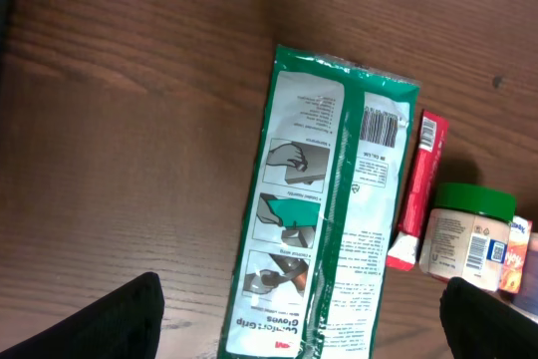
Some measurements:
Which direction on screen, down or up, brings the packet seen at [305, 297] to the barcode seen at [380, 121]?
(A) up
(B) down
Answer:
(A) up
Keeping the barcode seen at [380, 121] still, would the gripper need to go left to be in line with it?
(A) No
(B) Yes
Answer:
(A) No
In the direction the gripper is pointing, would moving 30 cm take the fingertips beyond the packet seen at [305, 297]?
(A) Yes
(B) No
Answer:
(A) Yes
